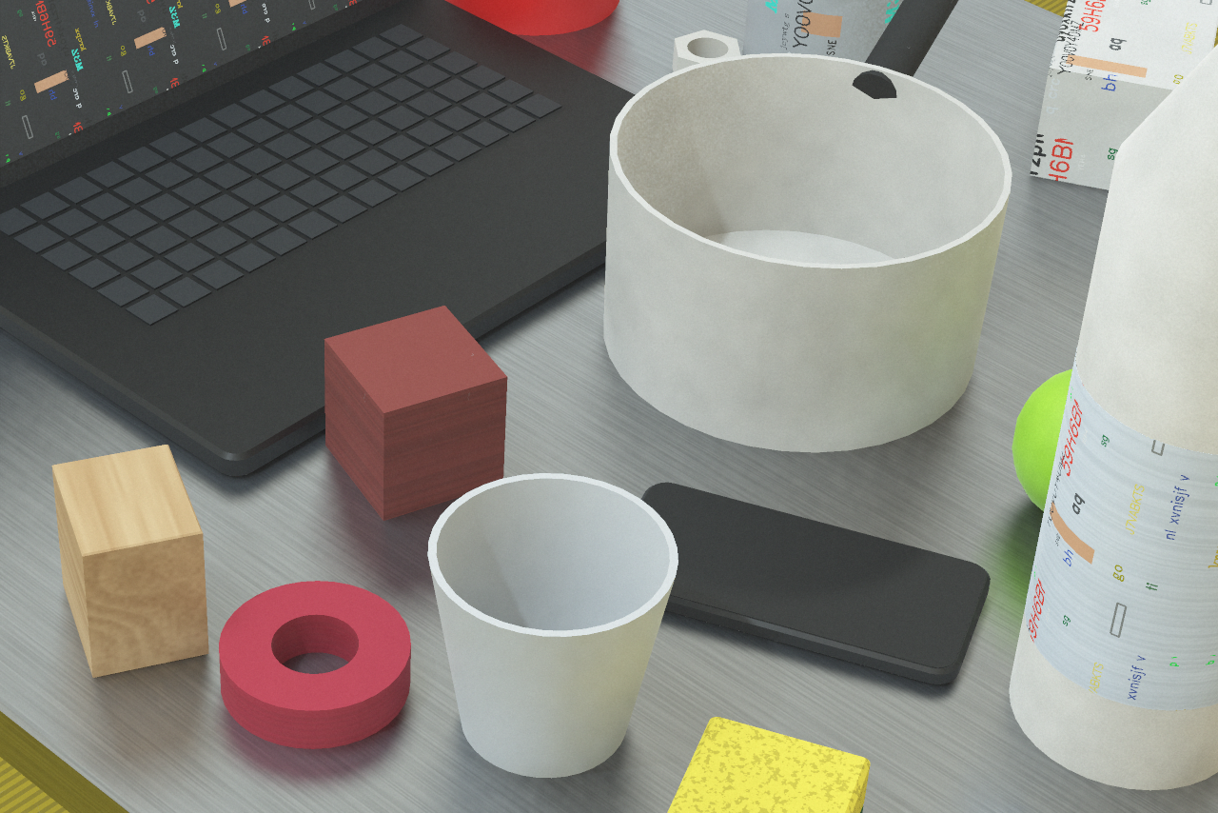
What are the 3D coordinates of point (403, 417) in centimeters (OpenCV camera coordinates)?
(-8.0, 0.4, 102.6)

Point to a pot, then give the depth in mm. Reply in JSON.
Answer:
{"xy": [803, 199], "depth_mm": 1218}

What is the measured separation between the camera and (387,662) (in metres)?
0.96

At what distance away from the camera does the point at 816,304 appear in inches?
41.50

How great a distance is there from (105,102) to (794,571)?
0.43 meters

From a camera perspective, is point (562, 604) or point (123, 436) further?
point (123, 436)

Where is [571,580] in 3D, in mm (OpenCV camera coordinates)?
(-14, 64, 970)

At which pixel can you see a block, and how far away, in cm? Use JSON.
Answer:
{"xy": [131, 560], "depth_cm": 94.4}

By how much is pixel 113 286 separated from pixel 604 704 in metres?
0.35

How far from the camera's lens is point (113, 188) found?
47.66 inches

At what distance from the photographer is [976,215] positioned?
1152mm

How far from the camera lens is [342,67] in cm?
130.7

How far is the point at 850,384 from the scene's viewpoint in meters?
1.08

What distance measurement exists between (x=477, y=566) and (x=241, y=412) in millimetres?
174

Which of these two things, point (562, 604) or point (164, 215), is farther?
point (164, 215)

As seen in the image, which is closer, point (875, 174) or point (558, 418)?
point (558, 418)

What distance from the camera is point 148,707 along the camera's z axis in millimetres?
961

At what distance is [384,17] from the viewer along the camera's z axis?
1.35m

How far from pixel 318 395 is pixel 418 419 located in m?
0.08
